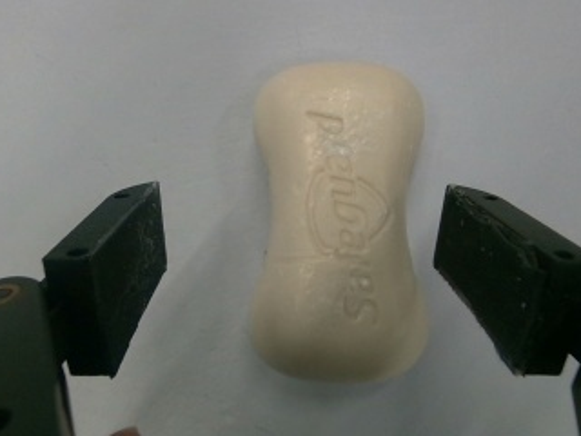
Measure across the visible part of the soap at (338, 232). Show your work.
True size ≈ 9.2 cm
Edges: (338, 64), (338, 380)
Apparent size = 380 − 64 = 316 px
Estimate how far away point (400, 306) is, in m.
0.106
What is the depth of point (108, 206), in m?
0.091
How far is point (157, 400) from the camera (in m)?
0.134
